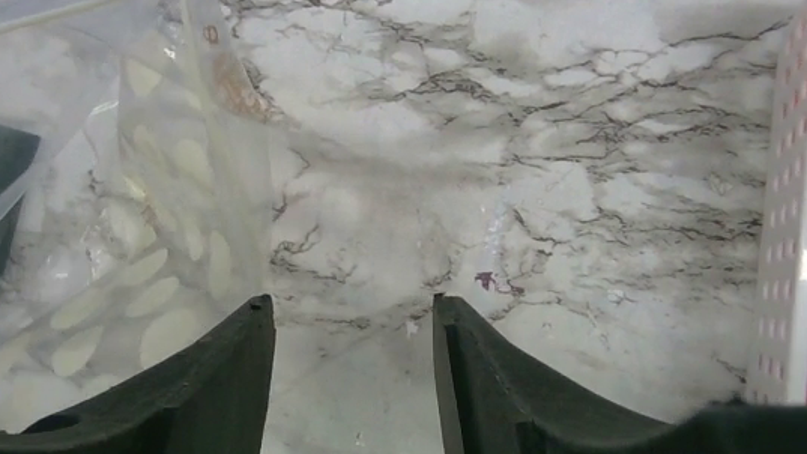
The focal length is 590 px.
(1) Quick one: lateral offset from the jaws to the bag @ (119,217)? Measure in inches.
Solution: left: 6.3 in
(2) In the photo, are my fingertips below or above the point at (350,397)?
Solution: above
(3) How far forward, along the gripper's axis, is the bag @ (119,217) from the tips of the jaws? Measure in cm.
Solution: about 17.1 cm
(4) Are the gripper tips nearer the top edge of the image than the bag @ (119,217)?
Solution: no
